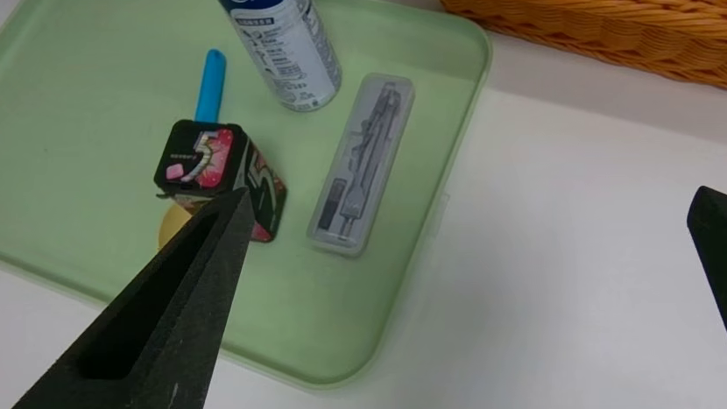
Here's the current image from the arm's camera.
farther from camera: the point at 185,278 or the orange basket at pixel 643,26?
The orange basket at pixel 643,26.
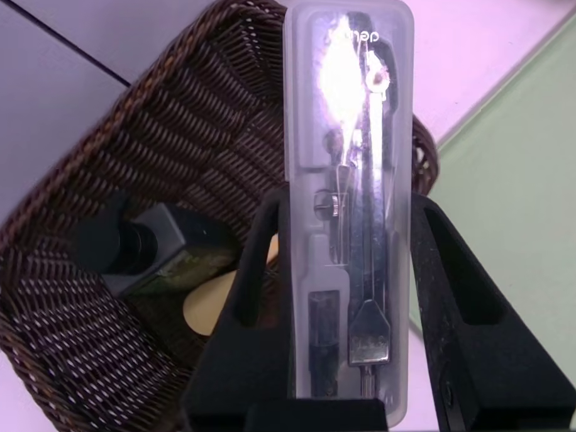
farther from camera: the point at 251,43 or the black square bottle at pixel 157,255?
The point at 251,43.
